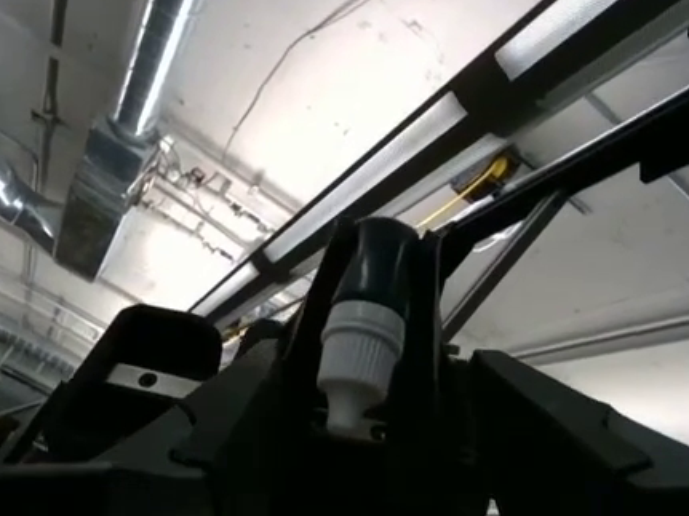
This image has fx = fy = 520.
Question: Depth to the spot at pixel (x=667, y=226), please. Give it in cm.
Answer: 221.9 centimetres.

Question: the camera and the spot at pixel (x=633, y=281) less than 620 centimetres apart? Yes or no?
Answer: yes

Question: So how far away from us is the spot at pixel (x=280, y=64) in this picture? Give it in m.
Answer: It's about 2.318 metres away.

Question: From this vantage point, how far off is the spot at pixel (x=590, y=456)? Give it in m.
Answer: About 0.064 metres from the camera.

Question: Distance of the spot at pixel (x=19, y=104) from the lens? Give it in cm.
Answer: It's about 322.1 centimetres away.

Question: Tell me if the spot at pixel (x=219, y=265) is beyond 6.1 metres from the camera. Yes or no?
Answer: no

